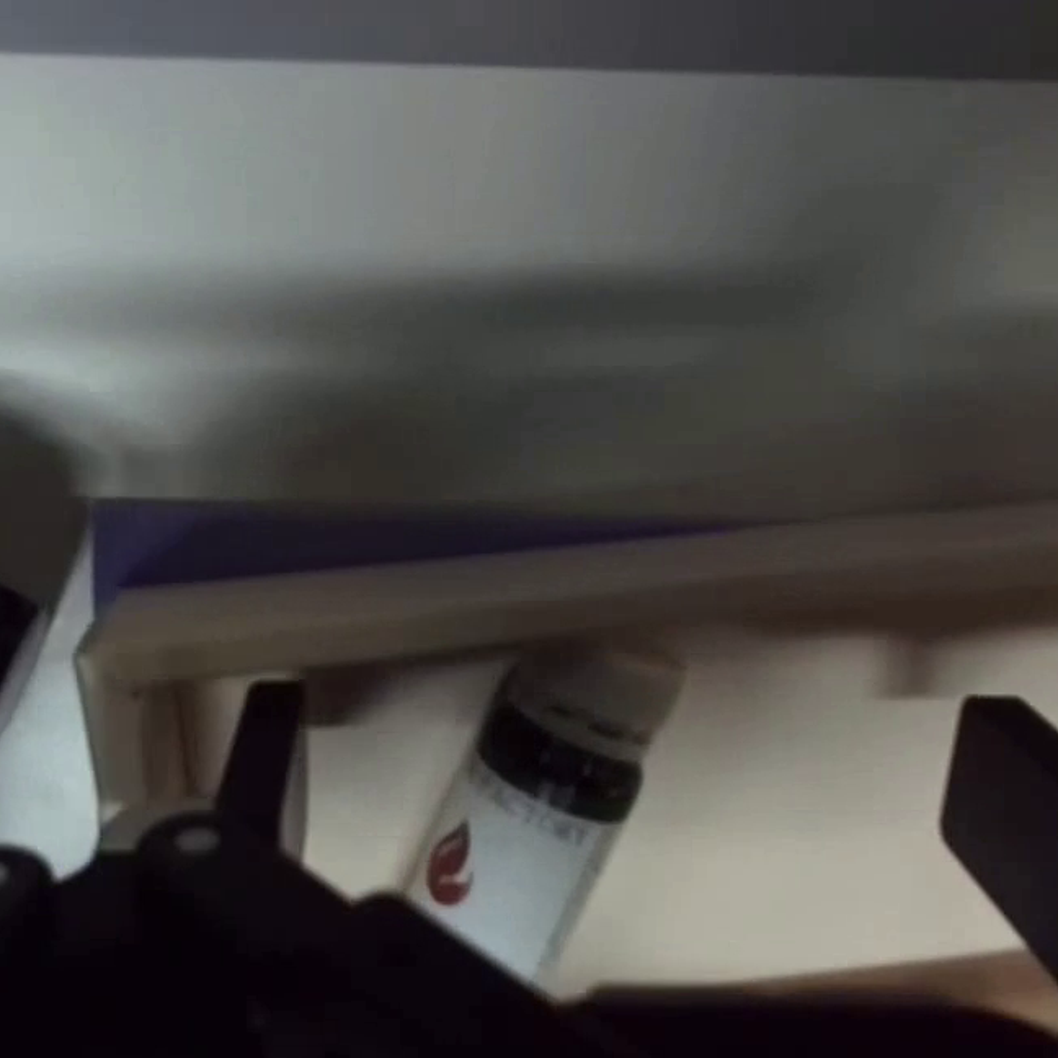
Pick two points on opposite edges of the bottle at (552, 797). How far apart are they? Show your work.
Physical size ≈ 2.3 cm
Opposite edges: (465, 754), (619, 831)
Apparent size = √((619 - 465)² + (831 - 754)²) = 172 px
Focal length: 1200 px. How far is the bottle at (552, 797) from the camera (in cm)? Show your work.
Depth = focal length · physical size / apparent size = 1200 · 2.3 / 172 = 16.0 cm
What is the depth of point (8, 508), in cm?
16.9
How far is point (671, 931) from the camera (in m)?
0.196
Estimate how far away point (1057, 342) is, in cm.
17.5
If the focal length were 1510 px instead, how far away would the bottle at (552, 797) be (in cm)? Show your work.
Depth = focal length · physical size / apparent size = 1510 · 2.3 / 172 = 20.2 cm
